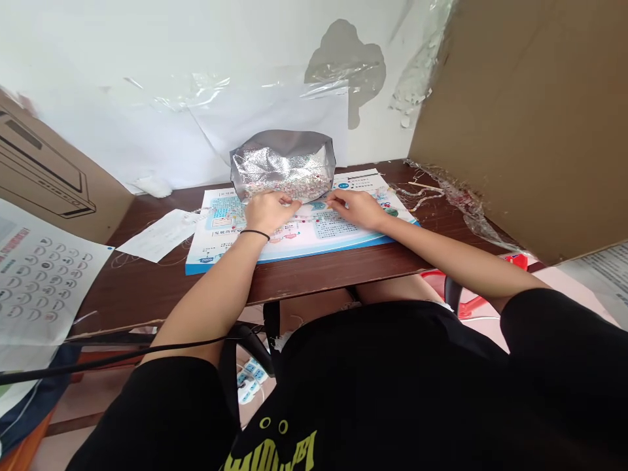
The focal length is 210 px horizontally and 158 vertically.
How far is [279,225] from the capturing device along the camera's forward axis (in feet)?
1.22

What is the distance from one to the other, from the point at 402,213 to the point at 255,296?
33.1cm

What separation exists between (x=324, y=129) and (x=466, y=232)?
0.40m

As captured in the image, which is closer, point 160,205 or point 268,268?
point 268,268

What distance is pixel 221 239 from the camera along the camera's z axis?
1.344 ft

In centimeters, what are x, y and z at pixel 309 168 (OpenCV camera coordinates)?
(-0.8, -20.2, 48.0)

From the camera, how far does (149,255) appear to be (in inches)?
16.01

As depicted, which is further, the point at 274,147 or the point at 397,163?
the point at 397,163

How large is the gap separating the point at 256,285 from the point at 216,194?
1.026 feet

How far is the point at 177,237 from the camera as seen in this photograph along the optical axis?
1.409 feet

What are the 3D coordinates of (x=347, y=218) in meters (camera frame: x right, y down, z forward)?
(0.059, -0.037, 0.350)

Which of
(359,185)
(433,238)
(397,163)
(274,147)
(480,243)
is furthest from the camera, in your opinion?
(397,163)

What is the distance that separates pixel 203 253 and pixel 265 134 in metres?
0.30

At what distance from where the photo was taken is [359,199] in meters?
0.33

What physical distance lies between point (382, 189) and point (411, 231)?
19.4 cm

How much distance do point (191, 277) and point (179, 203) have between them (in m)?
0.29

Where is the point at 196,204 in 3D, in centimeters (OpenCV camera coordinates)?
(-28.2, -10.0, 53.4)

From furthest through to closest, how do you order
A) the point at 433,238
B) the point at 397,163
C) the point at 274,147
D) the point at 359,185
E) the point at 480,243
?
the point at 397,163 > the point at 359,185 > the point at 274,147 > the point at 480,243 > the point at 433,238

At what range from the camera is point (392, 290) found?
1.520 ft

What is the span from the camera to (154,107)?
1.271 feet

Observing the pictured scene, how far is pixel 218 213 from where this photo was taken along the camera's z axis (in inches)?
18.13

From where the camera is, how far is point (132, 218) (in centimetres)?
50.6
